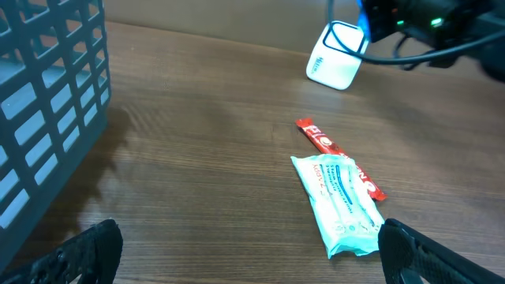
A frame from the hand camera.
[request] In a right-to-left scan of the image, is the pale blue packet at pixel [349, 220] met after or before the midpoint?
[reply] before
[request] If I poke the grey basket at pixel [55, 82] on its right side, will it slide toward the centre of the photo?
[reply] no
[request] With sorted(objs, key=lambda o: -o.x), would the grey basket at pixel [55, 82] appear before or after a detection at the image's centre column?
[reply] after
